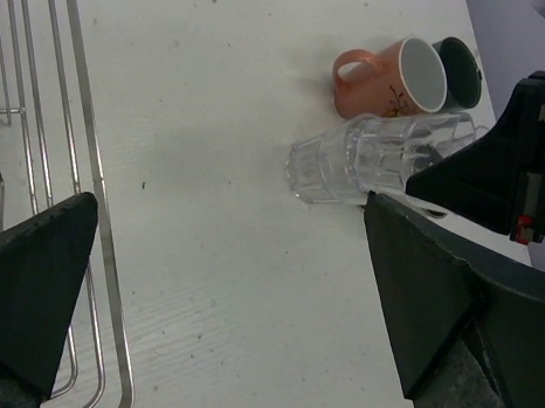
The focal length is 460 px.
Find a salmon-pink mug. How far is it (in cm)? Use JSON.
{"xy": [399, 81], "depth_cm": 44.1}
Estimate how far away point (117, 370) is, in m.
0.334
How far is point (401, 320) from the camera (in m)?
0.116
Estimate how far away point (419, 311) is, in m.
0.105
